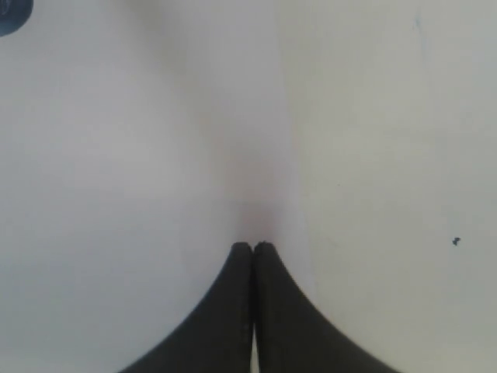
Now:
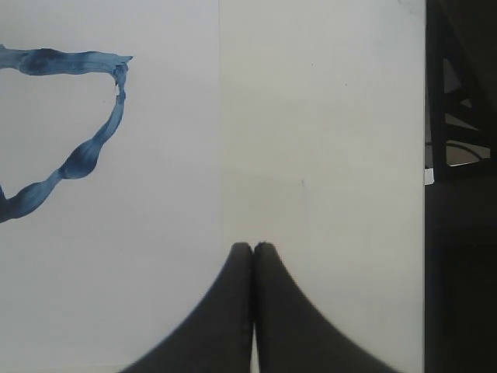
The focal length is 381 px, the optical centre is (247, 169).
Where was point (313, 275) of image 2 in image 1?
[453, 177]
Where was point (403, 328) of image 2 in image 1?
out of view
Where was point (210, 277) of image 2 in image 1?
[280, 199]
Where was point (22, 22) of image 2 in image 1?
out of view
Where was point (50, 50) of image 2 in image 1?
out of view
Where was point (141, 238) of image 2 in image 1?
[146, 140]
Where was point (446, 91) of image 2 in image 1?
out of view
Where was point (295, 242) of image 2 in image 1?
[417, 126]
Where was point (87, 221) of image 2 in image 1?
[35, 116]
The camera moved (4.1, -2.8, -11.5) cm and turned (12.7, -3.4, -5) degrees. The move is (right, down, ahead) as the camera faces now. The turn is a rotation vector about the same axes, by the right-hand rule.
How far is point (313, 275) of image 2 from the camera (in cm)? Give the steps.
Match in image 1: (453, 177)
Lens distortion: small
Without the rotation = (453, 177) rotated by (-12.7, 3.4, 5) degrees = (486, 286)
Shift in x = 486 − 313 = 173 px
Pixels from centre = 486 − 247 = 239 px
Depth = (focal length × move right − pixels from centre × move ahead) ÷ shift = (381 × 4.1 − 239 × (-11.5)) ÷ 173 = (1562.1 − (-2748.5)) ÷ 173 = 4310.6 ÷ 173 = 24.9 cm
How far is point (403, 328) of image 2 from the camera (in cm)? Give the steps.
Match in image 1: out of view, so can't triangulate
Depth ≈ 24.6 cm
